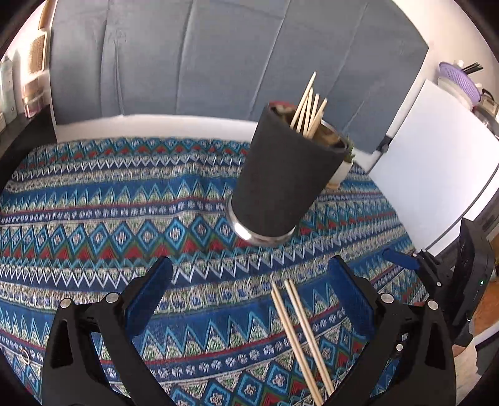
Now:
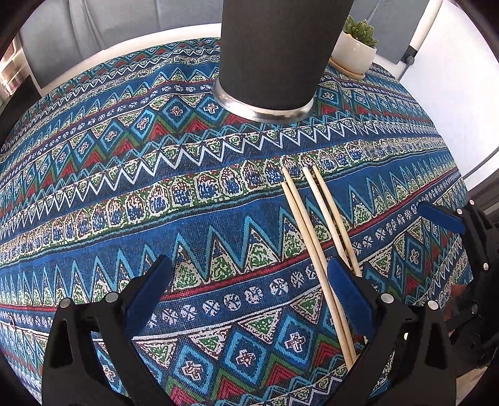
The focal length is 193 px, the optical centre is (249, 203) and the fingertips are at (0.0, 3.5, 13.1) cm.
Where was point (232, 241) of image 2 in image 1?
[242, 325]
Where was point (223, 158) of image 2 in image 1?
[235, 274]
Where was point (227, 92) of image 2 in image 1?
[238, 219]
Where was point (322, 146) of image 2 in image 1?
[298, 263]
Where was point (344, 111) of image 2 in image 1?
[317, 231]
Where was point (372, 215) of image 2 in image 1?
[327, 307]
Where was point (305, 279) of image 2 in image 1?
[283, 346]
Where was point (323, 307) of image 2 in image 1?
[294, 360]
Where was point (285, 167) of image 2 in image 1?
[273, 280]
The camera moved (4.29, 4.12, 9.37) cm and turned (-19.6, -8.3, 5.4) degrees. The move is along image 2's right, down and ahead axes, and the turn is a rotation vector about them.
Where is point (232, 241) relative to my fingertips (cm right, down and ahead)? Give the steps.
Same point in image 1: (242, 325)
Lens distortion: large, but it mostly cancels out here
With the camera's turn undone = (242, 325) rotated by (19.6, 8.3, -5.4) degrees = (277, 246)
Parallax in x = 277 - 232 = 45 px
Pixels from centre = 277 - 249 = 28 px
Depth = (focal length * move right - pixels from centre * move ahead) / parallax = (193 * 4.29 - 28 * 9.37) / 45 = (827.97 - 262.36) / 45 = 565.61 / 45 = 12.6 cm
Right of the camera = (x - centre x) * depth / focal length = (232 - 249) * 12.6 / 193 = -1.1 cm
Down from the camera = (y - centre y) * depth / focal length = (241 - 203) * 12.6 / 193 = 2.5 cm
Offset = (right, down, depth) - fingertips = (-1.1, 2.5, 12.6) - (0.0, 3.5, 13.1) = (-1.1, -1.0, -0.5) cm
If I closed now, would that point be between the fingertips? maybe
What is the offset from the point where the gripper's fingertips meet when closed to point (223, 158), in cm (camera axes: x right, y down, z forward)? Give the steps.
Same point in image 1: (235, 274)
Lens distortion: too large to triangulate
Depth by eye: about 15.0 cm
Right of the camera = (x - centre x) * depth / focal length = (223 - 249) * 15.0 / 193 = -2.0 cm
Down from the camera = (y - centre y) * depth / focal length = (158 - 203) * 15.0 / 193 = -3.5 cm
Offset = (right, down, depth) - fingertips = (-2.0, -3.5, 15.0) - (0.0, 3.5, 13.1) = (-2.0, -7.0, 1.9) cm
If I closed now, would that point be between the fingertips? no
